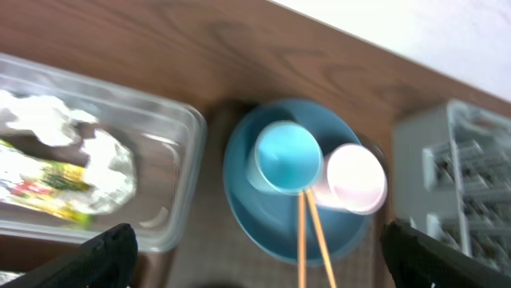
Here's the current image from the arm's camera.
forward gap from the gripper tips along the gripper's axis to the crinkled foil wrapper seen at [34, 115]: 17.3 cm.
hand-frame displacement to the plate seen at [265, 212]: 1.1 cm to the right, 15.6 cm down, 19.5 cm forward.
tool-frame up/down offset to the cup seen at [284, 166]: 8.6 cm down.
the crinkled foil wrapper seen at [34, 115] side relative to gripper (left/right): Left.
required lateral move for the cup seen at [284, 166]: Right.
